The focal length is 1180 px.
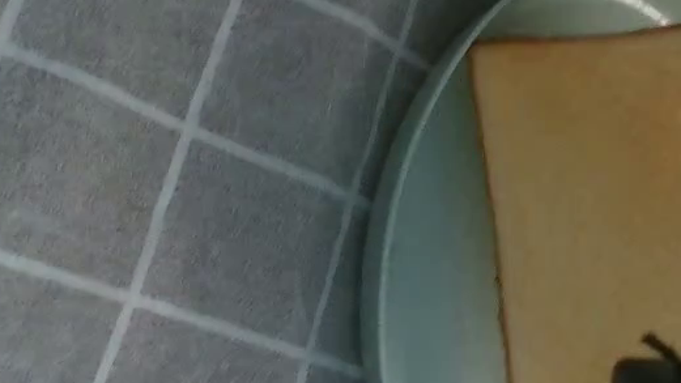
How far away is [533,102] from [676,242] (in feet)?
0.160

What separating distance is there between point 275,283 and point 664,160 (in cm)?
10.0

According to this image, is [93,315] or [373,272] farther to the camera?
[373,272]

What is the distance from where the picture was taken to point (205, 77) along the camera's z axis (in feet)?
0.899

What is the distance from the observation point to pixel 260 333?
291 millimetres

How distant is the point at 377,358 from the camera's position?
301 mm

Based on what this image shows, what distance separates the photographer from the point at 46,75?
24.9 cm

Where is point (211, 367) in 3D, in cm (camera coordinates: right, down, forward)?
(-3.1, 4.2, 28.3)

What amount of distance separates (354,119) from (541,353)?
7.6 centimetres

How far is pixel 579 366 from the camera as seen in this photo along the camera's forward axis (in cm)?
29.8

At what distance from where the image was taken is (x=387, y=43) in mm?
307

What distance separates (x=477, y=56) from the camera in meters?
0.293

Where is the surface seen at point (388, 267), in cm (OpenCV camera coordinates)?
(1.2, 1.9, 29.9)

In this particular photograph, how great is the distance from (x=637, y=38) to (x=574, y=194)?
0.041 m

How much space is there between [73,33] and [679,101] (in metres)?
0.145

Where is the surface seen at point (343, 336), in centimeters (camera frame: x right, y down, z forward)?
(0.1, 3.8, 30.8)

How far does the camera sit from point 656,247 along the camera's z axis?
29.1 centimetres

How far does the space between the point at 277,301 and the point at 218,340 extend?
0.74 inches

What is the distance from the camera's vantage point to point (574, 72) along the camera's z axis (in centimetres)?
29.0
